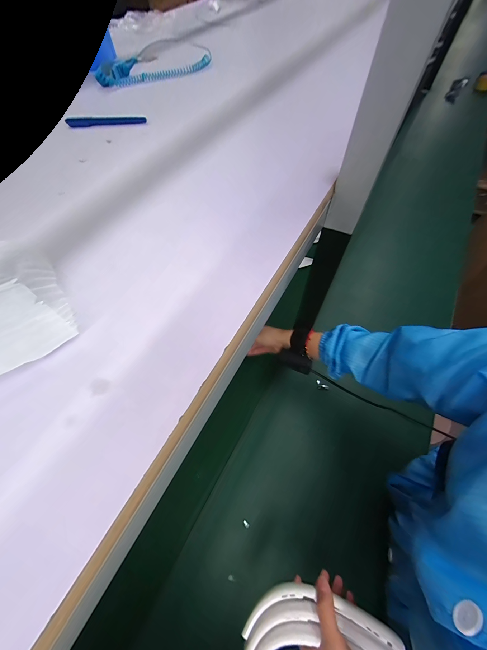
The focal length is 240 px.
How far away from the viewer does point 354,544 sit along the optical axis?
0.504 metres

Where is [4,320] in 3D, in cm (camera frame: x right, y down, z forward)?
(-18.0, -0.3, 18.1)

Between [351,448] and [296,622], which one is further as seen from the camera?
[351,448]

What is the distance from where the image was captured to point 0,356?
0.179 m

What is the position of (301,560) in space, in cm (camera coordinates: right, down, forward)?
(12.0, 48.3, 49.3)

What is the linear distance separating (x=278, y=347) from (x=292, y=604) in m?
0.394

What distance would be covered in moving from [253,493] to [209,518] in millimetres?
109

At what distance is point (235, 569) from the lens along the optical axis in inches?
18.93

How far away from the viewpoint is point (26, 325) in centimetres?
18.7

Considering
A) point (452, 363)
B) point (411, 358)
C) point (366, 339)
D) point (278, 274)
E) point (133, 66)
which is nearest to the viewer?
point (278, 274)

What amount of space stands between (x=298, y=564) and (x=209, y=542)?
187 millimetres

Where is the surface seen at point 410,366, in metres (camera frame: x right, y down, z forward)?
(0.221, 0.055, 0.316)

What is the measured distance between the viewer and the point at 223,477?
0.576 metres

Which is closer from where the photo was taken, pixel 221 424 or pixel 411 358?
pixel 411 358

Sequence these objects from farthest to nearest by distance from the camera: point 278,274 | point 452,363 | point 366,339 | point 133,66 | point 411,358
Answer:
point 133,66
point 366,339
point 411,358
point 452,363
point 278,274

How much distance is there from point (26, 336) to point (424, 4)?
31.6 cm

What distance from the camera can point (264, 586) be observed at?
1.533ft

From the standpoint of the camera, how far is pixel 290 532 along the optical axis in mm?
523

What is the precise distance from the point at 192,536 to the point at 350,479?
0.375 meters

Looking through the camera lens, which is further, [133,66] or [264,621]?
[133,66]

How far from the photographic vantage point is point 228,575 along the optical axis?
475 mm

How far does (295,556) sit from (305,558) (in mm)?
20

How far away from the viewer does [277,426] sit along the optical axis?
2.117ft
